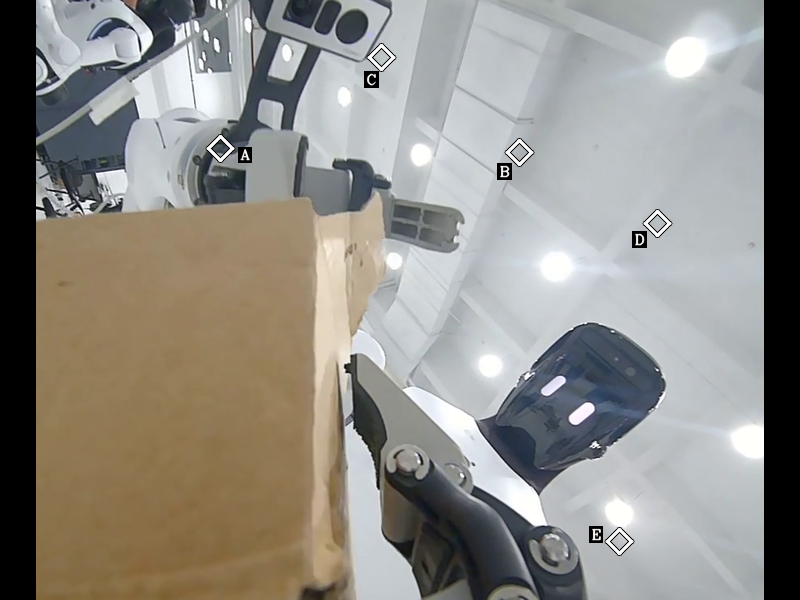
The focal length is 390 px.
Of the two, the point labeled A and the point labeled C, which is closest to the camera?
The point labeled A
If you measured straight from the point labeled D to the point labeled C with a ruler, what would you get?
About 4.65 meters
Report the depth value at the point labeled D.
About 4.74 meters
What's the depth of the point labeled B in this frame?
About 5.74 meters
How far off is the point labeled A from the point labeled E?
About 7.57 meters
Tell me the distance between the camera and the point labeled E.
About 5.71 meters
